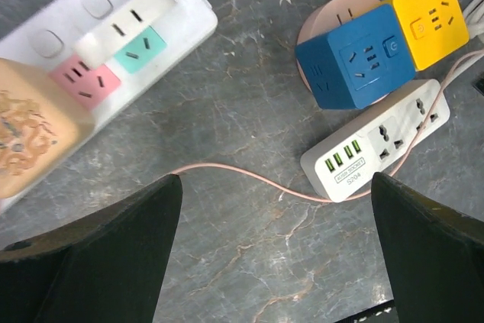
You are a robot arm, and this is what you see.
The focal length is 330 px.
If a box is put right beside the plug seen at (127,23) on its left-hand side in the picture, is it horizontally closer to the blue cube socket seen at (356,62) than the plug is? no
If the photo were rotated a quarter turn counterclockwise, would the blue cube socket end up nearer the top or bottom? top
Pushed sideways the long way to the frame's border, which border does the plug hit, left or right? right
